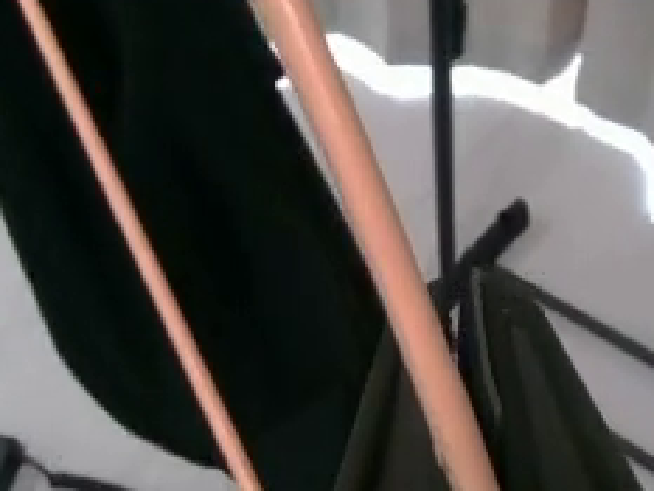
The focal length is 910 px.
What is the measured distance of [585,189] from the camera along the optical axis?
4.815ft

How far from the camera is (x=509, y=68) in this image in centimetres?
165.0

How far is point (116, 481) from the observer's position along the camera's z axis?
1237mm

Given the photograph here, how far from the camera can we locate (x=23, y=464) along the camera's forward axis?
1.277 metres

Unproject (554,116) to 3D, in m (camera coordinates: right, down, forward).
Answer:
(0.394, -0.222, 1.568)

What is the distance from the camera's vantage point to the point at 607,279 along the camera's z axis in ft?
4.456

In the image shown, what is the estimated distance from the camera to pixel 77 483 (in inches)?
48.94

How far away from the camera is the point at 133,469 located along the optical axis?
1.242 metres

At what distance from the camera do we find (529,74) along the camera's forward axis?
1.634m

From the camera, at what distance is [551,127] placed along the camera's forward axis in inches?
61.27
